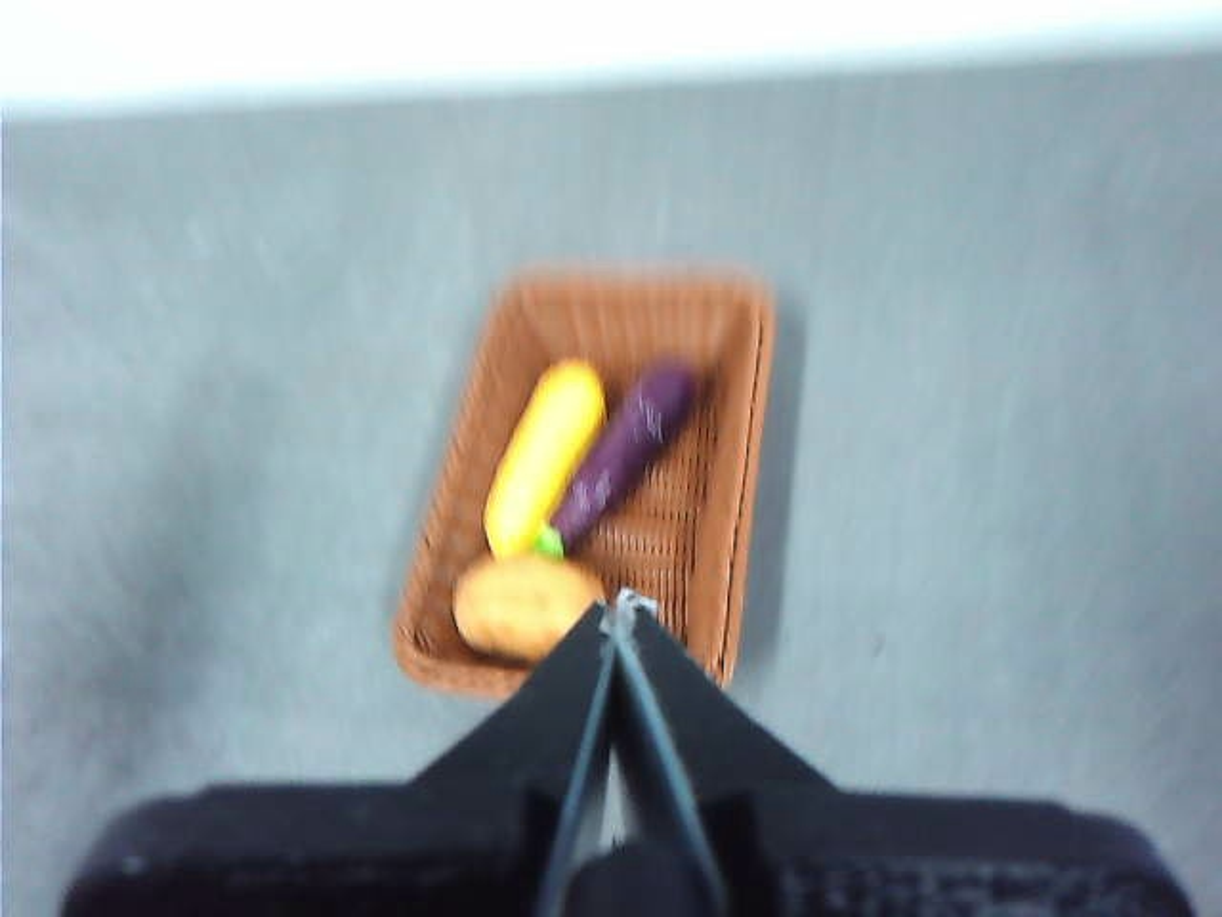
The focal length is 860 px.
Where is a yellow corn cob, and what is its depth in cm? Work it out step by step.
Location: (543, 453)
Edges: (508, 442), (572, 476)
Apparent size = sqrt((572 - 508)^2 + (476 - 442)^2) = 72 px
Real size ≈ 4.8 cm
Distance from the camera = focal length * real size / apparent size = 860 * 4.8 / 72 = 57.3 cm
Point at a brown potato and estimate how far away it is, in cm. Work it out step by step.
Location: (520, 604)
Edges: (471, 647), (559, 559)
Apparent size = sqrt((559 - 471)^2 + (647 - 559)^2) = 124 px
Real size ≈ 7.1 cm
Distance from the camera = focal length * real size / apparent size = 860 * 7.1 / 124 = 49.2 cm
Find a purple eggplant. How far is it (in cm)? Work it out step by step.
Location: (627, 449)
Edges: (561, 539), (689, 364)
Apparent size = sqrt((689 - 561)^2 + (539 - 364)^2) = 217 px
Real size ≈ 14.2 cm
Distance from the camera = focal length * real size / apparent size = 860 * 14.2 / 217 = 56.3 cm
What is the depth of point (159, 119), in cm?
86.6
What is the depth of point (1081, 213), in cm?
64.9
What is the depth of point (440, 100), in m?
0.816
